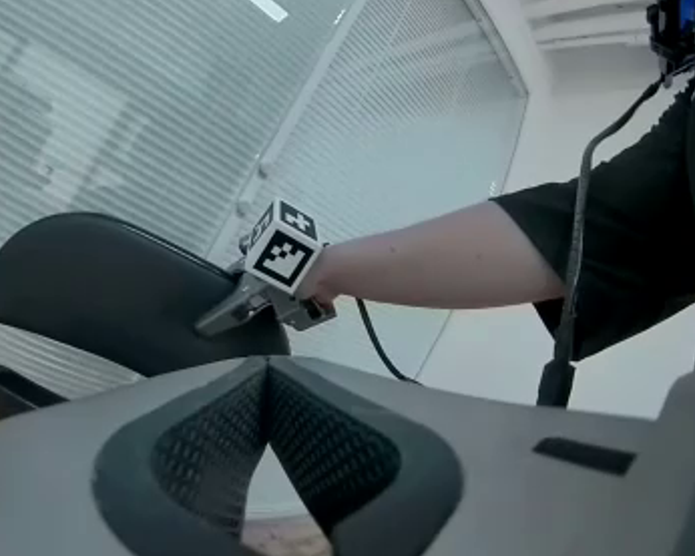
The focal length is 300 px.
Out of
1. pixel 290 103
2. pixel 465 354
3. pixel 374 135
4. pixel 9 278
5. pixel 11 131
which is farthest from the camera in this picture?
pixel 465 354

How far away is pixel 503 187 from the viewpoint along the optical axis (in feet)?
4.55

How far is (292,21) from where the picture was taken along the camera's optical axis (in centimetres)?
59.9

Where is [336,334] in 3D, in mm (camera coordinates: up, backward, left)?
(-176, -973, 32)

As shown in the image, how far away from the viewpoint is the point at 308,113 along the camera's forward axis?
27.54 inches

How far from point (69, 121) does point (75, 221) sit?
13.93 inches

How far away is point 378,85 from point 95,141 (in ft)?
2.59

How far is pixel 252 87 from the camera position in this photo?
23.53 inches

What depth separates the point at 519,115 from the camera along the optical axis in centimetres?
137.3

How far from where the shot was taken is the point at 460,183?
116.4 centimetres

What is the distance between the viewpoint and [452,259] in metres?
0.32

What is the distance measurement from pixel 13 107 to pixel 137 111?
0.894ft

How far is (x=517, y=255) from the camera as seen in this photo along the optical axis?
29.7 cm

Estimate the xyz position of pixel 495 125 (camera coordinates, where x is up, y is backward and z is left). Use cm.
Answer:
(64.1, -124.5, -69.2)

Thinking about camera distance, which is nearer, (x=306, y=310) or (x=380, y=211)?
(x=306, y=310)

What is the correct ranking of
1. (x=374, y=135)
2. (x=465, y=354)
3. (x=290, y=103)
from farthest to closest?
(x=465, y=354)
(x=374, y=135)
(x=290, y=103)

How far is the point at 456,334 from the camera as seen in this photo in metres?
1.34

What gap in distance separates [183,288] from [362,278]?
0.727 ft

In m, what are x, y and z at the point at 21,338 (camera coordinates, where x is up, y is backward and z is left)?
(-0.183, -0.442, 0.703)

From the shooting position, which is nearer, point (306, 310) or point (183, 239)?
point (306, 310)

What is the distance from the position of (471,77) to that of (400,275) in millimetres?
1174

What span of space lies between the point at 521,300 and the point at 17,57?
92.8 centimetres

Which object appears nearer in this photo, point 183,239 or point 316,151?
point 183,239
